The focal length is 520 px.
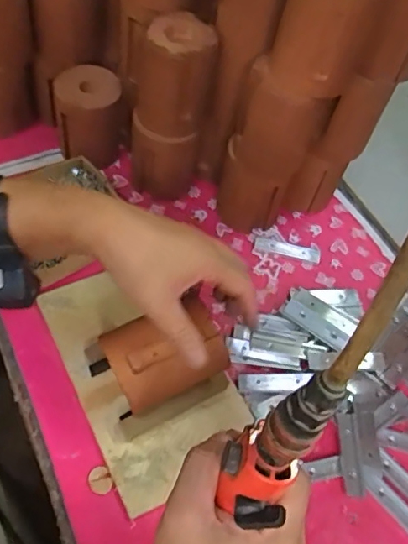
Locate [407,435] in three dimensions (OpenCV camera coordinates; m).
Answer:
(0.199, 0.161, 0.526)

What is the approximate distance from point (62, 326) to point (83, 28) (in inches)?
13.70

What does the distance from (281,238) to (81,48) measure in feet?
1.09

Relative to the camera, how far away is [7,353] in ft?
1.70

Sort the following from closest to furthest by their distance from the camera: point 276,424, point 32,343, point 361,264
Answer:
1. point 276,424
2. point 32,343
3. point 361,264

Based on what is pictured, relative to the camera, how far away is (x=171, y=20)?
53.3cm

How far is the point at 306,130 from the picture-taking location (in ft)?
1.71

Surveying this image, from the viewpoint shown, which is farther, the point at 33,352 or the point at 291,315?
the point at 291,315

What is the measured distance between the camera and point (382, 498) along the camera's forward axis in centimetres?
49.1

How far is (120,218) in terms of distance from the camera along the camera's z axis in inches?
15.50

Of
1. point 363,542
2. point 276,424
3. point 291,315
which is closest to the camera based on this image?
point 276,424

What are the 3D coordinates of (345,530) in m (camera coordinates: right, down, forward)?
(0.127, 0.234, 0.477)

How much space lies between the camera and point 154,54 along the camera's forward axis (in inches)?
20.30

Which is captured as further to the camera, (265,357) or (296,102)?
(265,357)

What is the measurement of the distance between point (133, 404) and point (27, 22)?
431 millimetres

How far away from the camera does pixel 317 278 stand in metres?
0.62

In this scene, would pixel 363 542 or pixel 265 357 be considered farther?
pixel 265 357

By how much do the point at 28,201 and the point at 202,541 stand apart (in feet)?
0.86

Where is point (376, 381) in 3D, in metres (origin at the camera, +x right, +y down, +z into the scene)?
(0.176, 0.114, 0.550)

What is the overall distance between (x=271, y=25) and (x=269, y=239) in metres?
0.24

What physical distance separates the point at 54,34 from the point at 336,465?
54.7cm

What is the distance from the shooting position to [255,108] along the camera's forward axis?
519 millimetres

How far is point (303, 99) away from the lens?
1.623 ft
